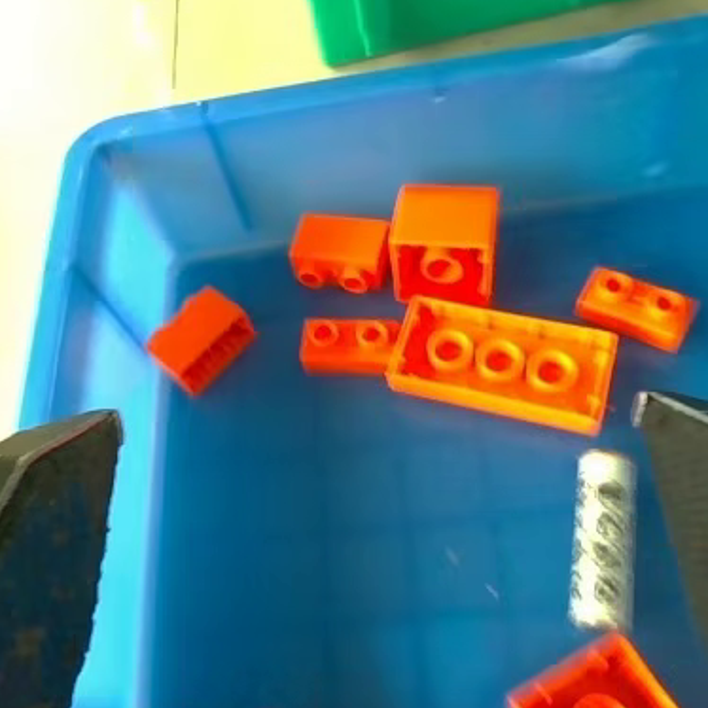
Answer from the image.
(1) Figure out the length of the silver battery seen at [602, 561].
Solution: It comes to about 0.045 metres.
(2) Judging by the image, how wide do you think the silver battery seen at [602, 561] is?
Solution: Something like 0.014 metres.
